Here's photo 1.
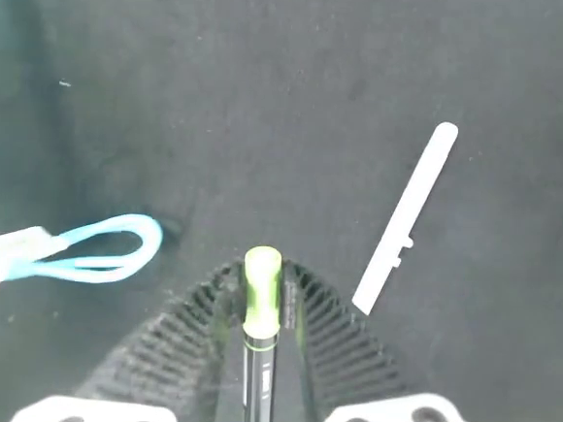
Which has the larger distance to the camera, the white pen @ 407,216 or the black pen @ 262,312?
the white pen

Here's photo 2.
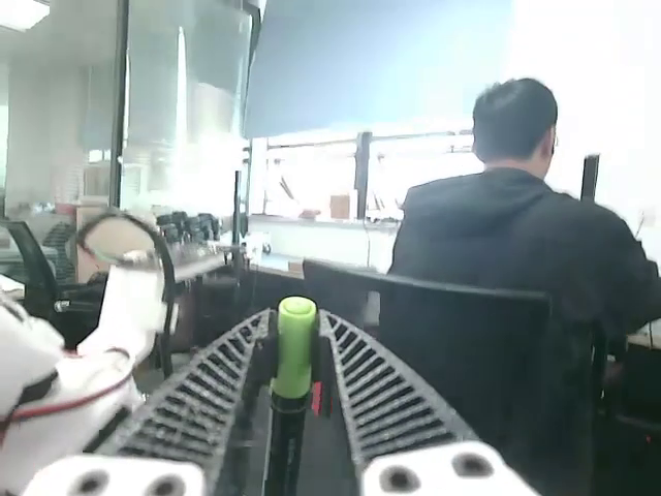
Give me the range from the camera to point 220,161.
213.1cm

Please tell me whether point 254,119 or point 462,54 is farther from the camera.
point 254,119

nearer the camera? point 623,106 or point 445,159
point 623,106

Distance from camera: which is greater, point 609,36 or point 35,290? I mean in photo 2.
point 609,36

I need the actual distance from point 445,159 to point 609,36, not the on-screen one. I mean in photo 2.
58.9cm

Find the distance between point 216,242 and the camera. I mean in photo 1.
25.7cm

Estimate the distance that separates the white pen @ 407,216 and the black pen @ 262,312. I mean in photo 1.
13.7cm

